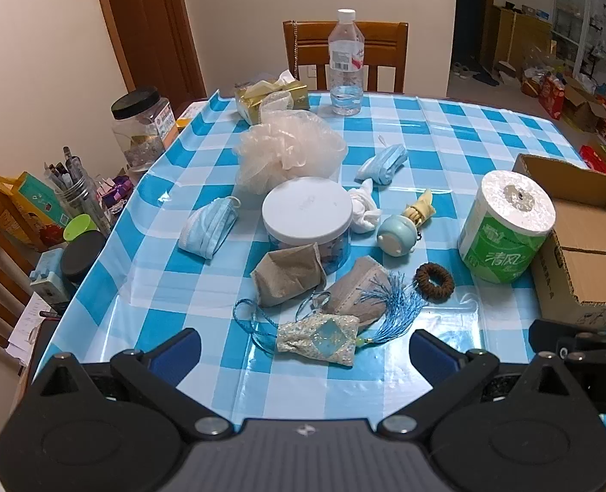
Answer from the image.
Prompt: I need to know: is the patterned sachet located at column 317, row 343 nearer the camera than the bench located at column 437, row 122 is? Answer yes or no.
Response: Yes

Prompt: Check whether the distance from the camera to the white-lidded jar located at column 307, row 214 exceeds 600 millimetres. Answer yes or no.
Response: No

Prompt: Please compute the straight-line distance between the blue face mask located at column 208, row 232 and the toilet paper roll located at column 504, row 227. In millimeters, please. No need to be exact. Tell me briefly.
Response: It comes to 345 millimetres.

Prompt: How far from the camera would you say the blue tassel located at column 390, row 307 is in millimeters? No need to be exact. Tell me briefly.
Response: That's 336 millimetres.

Prompt: From where this photo was taken, how far away is the peach bath pouf located at column 287, row 152 in millimeters? No need to be exact. Tell me briefly.
Response: Close to 360 millimetres.

Prompt: Estimate depth: the brown hair scrunchie located at column 434, row 282. In millimeters, please. No need to be exact. Tell me briefly.
Response: Estimated at 353 millimetres.

Prompt: How far does the bench located at column 437, row 122 sit from the peach bath pouf located at column 287, row 152 in millimeters? No need to be exact. Tell me briefly.
Response: Around 405 millimetres, point to point.

Prompt: Distance, the brown hair scrunchie located at column 434, row 282 to the point at column 180, row 20 in millimeters? No need to be exact. Tell me briefly.
Response: Straight line: 2279 millimetres.

